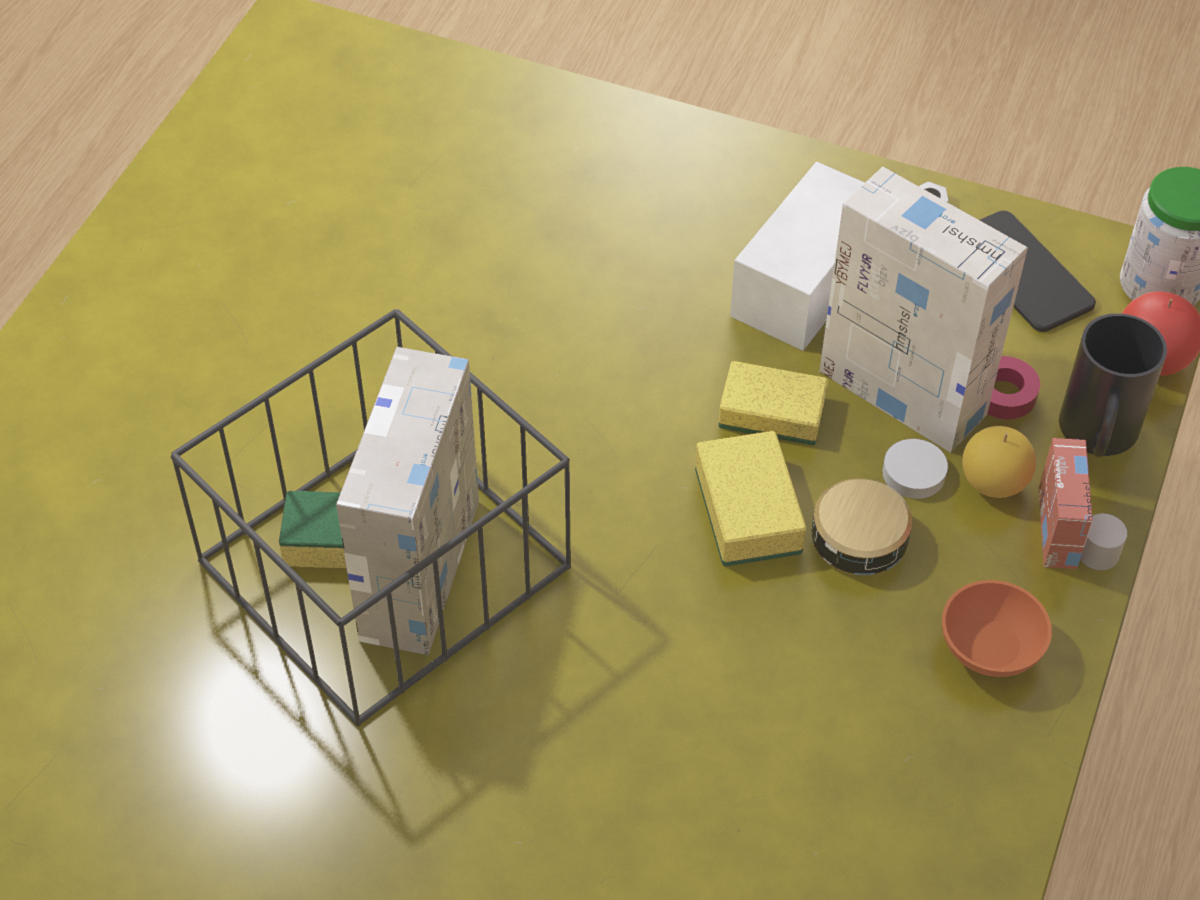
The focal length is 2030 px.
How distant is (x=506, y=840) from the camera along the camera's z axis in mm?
1609

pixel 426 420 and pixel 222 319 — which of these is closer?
pixel 426 420

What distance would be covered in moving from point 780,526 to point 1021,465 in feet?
0.726

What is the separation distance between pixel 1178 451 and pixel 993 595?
1.091 meters

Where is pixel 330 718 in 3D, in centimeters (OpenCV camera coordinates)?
(-22.2, 22.1, 167.7)

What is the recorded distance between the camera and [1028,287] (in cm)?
196.6

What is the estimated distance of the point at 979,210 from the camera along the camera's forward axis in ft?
6.698

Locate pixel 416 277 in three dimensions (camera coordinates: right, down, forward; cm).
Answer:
(-17.9, -16.8, 198.2)

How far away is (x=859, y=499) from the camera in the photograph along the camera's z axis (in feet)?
5.821

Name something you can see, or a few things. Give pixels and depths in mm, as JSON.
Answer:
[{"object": "box", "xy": [919, 307], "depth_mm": 1751}, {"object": "cap", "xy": [915, 468], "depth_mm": 1821}]

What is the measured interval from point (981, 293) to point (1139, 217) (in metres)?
0.304

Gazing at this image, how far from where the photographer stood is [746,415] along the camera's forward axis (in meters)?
1.843

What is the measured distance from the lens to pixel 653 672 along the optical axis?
1.705 meters

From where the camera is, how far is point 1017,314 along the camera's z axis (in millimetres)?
1955

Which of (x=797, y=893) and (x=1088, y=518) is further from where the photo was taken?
(x=1088, y=518)

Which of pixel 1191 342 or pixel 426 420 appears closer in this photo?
pixel 426 420

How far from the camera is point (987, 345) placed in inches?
69.35

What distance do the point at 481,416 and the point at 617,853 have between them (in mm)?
387
